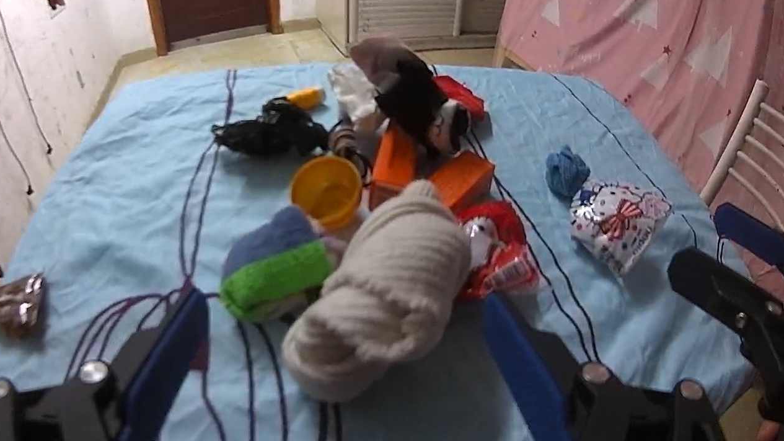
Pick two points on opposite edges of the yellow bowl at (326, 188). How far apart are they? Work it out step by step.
Physical size ≈ 4.0 cm
Edges: (301, 167), (356, 210)
Size in the image = √((356 - 301)² + (210 - 167)²) = 70 px
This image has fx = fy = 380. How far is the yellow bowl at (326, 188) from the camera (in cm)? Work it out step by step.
Depth = focal length × physical size / size in the image = 380 × 4.0 / 70 = 21.7 cm
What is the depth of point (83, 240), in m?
0.203
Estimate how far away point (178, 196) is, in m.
0.241
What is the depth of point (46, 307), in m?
0.165
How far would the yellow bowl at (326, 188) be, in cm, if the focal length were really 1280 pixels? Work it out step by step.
Depth = focal length × physical size / size in the image = 1280 × 4.0 / 70 = 73.1 cm
